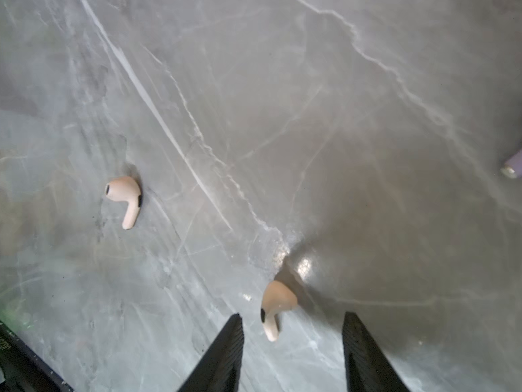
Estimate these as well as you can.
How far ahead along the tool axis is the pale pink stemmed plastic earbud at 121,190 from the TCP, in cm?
Approx. 6 cm
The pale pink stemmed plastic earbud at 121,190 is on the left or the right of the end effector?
Left
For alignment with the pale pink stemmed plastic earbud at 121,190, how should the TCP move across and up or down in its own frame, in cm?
Left 10 cm / up 3 cm
